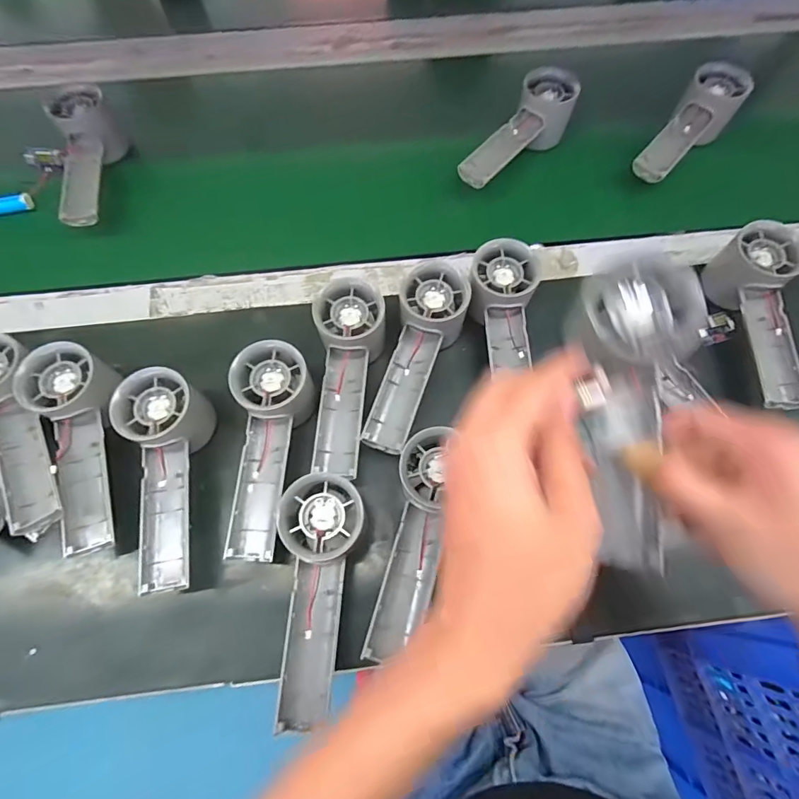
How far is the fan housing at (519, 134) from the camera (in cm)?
45.3
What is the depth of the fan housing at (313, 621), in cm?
28.9
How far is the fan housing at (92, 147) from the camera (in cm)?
45.3
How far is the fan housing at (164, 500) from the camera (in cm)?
33.7
